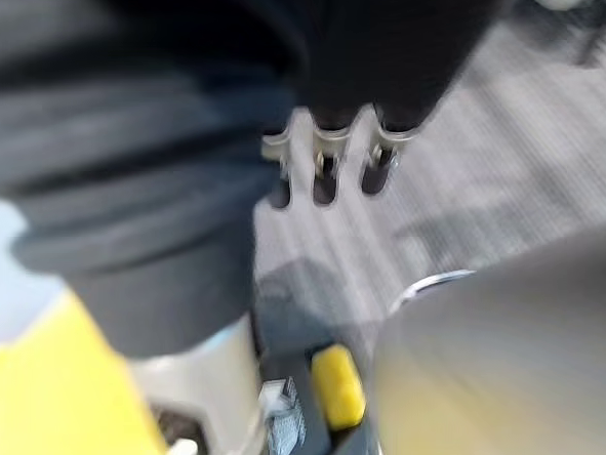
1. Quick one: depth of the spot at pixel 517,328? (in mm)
Close to 99 mm.
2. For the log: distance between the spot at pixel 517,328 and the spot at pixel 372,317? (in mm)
Straight line: 497 mm.
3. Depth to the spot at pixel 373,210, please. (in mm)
624 mm, roughly.
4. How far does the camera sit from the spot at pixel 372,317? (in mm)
Somewhere near 573 mm.
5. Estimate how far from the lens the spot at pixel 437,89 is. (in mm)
Roughly 77 mm.
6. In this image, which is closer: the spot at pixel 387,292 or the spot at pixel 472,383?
Looks like the spot at pixel 472,383.
